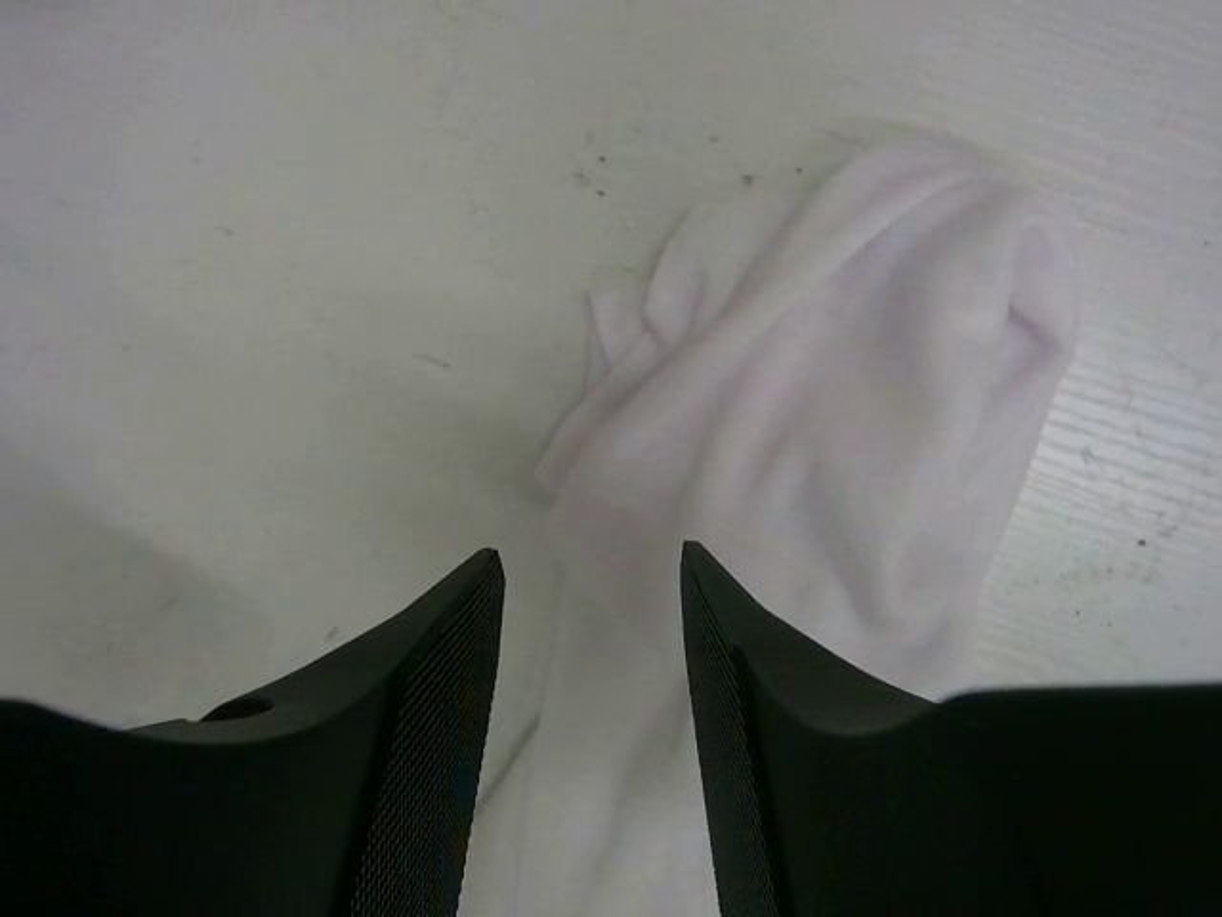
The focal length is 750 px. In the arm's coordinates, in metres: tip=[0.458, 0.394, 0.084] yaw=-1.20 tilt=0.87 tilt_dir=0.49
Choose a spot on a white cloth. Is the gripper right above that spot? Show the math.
White cloth: at (821, 396)
Where the gripper would land: (623, 535)
Error right in the picture ≈ 0.049 m
Error up in the picture ≈ 0.034 m
Picture right, in the arm's axes = (cos(yaw), sin(yaw)) = (cos(-1.20), sin(-1.20)) = (0.362, -0.932)
Picture up, in the arm's axes = (-sin(yaw), cos(yaw)) = (0.932, 0.362)
Move = error right × picture right + error up × picture up = 0.049 × (0.362, -0.932) + 0.034 × (0.932, 0.362) = (0.049, -0.033) m
Target = tip + move = (0.458, 0.394) + (0.049, -0.033) = (0.507, 0.361) m
Distance to move = √(0.049² + (-0.033)²) = 0.059 m
Lined up (within 0.02 m)? 0.059 ≥ 0.02, so no
